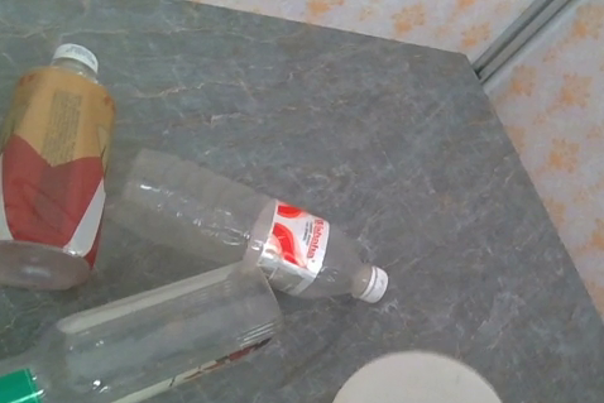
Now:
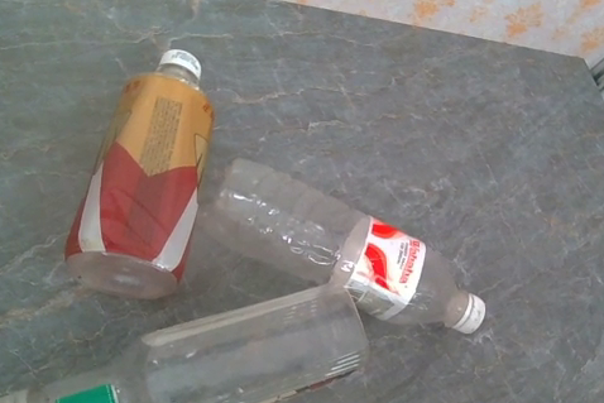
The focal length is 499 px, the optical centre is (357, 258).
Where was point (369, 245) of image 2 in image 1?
[276, 225]
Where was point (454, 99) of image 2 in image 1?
[349, 91]
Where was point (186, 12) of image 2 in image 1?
[76, 7]
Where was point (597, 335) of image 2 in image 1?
[489, 299]
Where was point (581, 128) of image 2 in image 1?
[467, 116]
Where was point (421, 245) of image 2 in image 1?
[325, 223]
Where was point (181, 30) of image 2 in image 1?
[72, 26]
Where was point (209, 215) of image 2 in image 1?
[117, 206]
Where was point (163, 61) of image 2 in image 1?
[57, 55]
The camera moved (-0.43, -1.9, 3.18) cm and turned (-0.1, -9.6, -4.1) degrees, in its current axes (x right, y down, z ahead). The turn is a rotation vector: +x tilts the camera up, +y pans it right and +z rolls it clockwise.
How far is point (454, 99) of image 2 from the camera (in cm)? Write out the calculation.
In image 1: (349, 91)
Lens distortion: small
Without the rotation = (349, 91) rotated by (0.1, 9.6, 4.1) degrees = (445, 91)
Parallax in x = 445 - 454 = -9 px, too small to triangulate
Depth: about 55.8 cm
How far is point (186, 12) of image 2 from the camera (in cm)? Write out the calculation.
In image 1: (76, 7)
Lens distortion: small
Without the rotation = (76, 7) rotated by (0.1, 9.6, 4.1) degrees = (194, 9)
Parallax in x = 194 - 186 = 8 px, too small to triangulate
Depth: about 44.4 cm
